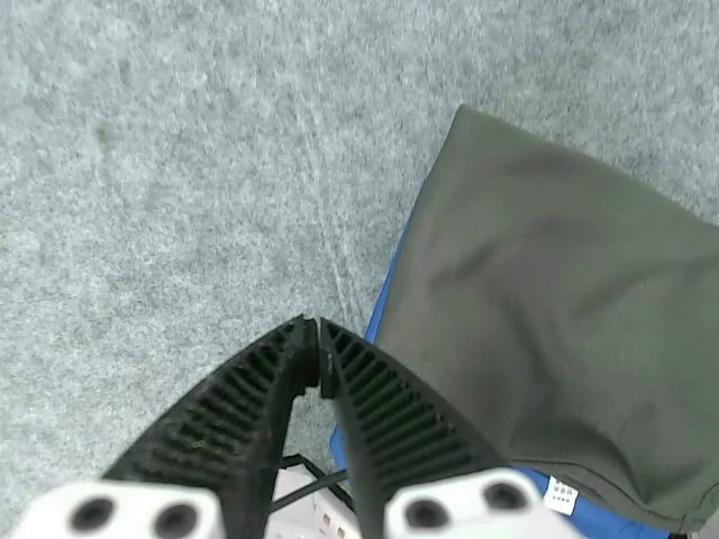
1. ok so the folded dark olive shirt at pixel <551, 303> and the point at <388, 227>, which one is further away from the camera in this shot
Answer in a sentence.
Measured from the camera, the farther of the folded dark olive shirt at pixel <551, 303> and the point at <388, 227> is the point at <388, 227>.
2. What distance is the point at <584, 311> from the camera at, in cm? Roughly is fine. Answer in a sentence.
From the lens, the point at <584, 311> is about 22 cm away.
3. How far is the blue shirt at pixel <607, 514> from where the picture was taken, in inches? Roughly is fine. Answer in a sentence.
Along the camera's viewing axis, the blue shirt at pixel <607, 514> is 9 in out.
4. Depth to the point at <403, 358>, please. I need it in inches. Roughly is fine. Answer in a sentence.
In this image, the depth of the point at <403, 358> is roughly 9 in.
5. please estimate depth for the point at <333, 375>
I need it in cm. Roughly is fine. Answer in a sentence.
Seen from the camera, the point at <333, 375> lies at a depth of 12 cm.
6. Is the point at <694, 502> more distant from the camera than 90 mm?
Yep.
